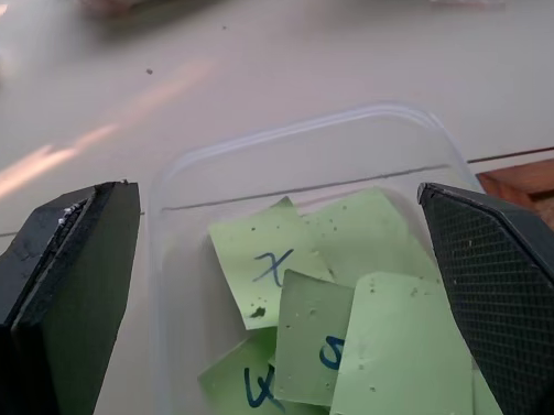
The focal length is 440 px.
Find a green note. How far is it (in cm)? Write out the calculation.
Pixel: (258, 246)
Endpoints: (228, 281), (312, 246)
Apparent size = sqrt((312 - 228)^2 + (281 - 246)^2) = 91 px
Actual size ≈ 4.5 cm
Depth = focal length * actual size / apparent size = 440 * 4.5 / 91 = 21.8 cm
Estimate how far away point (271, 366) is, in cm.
18.5
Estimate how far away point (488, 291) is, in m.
0.074
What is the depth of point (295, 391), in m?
0.176
